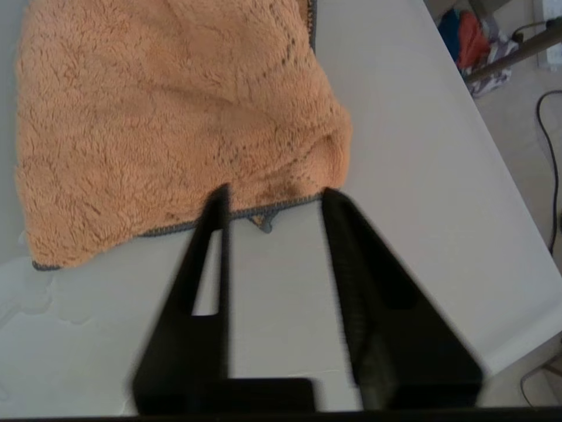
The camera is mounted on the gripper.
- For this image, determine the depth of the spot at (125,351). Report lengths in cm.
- 20.7 centimetres
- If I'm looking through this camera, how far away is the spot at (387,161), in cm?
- 23.6 centimetres
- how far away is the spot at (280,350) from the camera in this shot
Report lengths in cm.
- 22.7 centimetres
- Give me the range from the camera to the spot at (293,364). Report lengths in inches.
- 9.0 inches
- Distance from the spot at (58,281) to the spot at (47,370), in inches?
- 2.0 inches
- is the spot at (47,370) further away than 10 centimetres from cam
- yes
